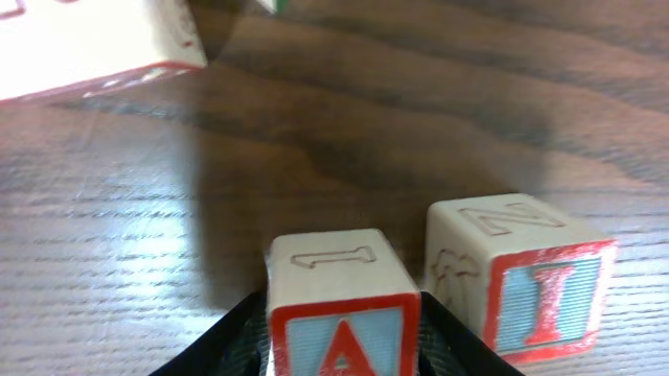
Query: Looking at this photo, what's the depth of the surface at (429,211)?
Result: approximately 10 centimetres
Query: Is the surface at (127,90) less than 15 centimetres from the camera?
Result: yes
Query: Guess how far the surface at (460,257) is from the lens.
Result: approximately 8 centimetres
